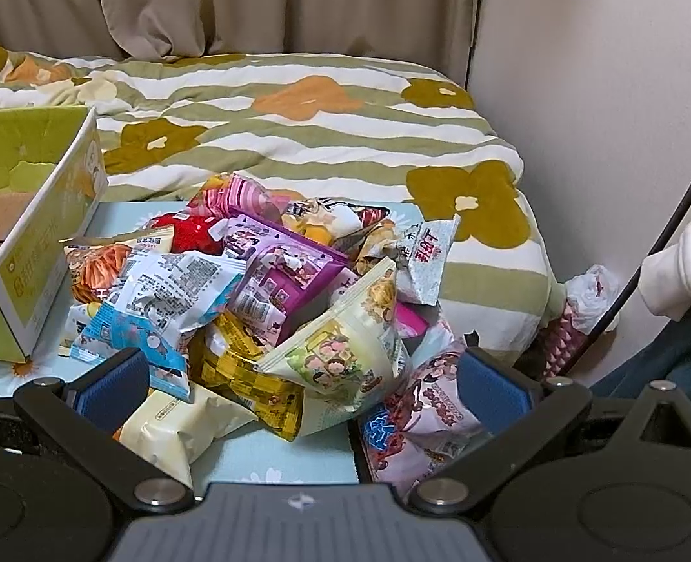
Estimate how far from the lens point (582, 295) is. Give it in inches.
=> 35.6 inches
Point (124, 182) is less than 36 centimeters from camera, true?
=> nope
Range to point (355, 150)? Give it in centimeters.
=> 103.1 centimeters
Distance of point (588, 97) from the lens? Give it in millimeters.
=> 921 millimeters
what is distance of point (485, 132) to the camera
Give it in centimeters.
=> 112.1 centimeters
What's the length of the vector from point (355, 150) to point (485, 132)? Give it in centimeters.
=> 35.0 centimeters
